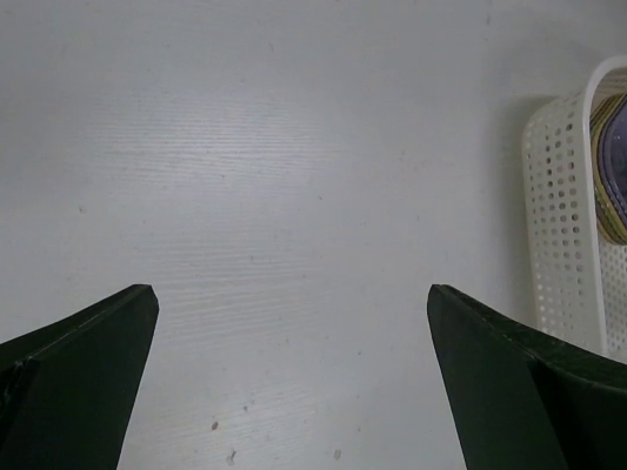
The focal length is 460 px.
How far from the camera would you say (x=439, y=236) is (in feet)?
1.385

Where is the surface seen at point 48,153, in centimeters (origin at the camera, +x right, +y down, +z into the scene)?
(-16.2, -5.0, 27.9)

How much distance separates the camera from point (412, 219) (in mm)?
409

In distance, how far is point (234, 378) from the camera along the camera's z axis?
327mm

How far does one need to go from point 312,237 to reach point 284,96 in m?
0.111

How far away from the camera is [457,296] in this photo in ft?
0.421

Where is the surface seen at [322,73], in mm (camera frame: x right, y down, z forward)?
(8, -130, 372)

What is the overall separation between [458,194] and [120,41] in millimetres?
308

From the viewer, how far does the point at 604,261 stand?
1.748ft

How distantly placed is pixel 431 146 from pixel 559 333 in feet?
0.723

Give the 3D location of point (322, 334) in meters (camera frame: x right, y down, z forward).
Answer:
(0.007, 0.078, 0.362)

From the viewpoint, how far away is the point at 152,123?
308mm

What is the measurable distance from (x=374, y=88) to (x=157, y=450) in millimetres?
325

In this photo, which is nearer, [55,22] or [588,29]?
[55,22]

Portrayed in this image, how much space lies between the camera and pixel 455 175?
435 millimetres

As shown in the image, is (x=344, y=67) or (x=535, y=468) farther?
(x=344, y=67)

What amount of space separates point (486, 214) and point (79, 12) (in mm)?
377

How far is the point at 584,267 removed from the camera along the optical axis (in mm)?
405

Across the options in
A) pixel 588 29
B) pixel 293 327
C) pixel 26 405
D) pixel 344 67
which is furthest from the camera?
pixel 588 29

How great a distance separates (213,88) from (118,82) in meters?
0.064

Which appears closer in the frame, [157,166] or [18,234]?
[18,234]

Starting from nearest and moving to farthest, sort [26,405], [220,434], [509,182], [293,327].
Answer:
[26,405] < [220,434] < [293,327] < [509,182]

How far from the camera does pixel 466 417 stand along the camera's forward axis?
118 mm
